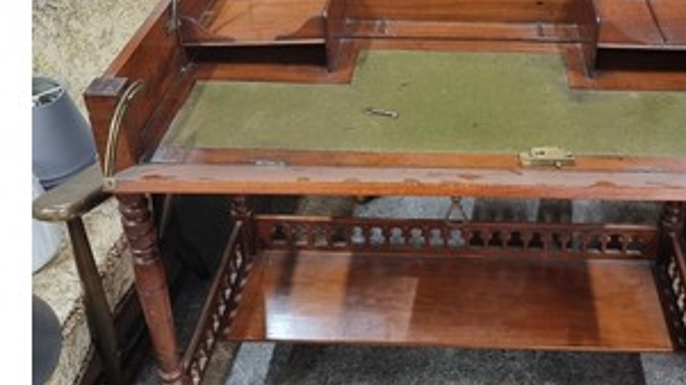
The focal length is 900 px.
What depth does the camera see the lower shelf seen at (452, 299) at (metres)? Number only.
1.52
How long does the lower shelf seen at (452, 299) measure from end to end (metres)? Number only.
0.72
